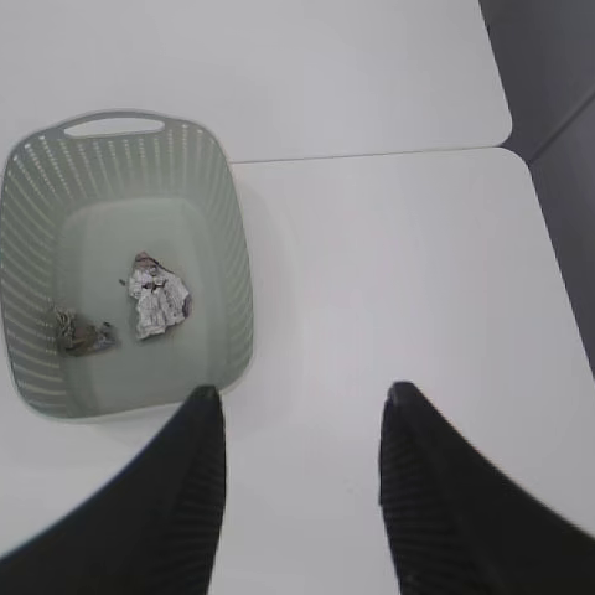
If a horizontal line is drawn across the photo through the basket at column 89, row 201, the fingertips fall below it.
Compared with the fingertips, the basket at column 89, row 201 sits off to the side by 16.6 centimeters left.
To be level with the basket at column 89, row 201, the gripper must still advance 38.7 centimeters.
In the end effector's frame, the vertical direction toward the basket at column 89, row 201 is down.
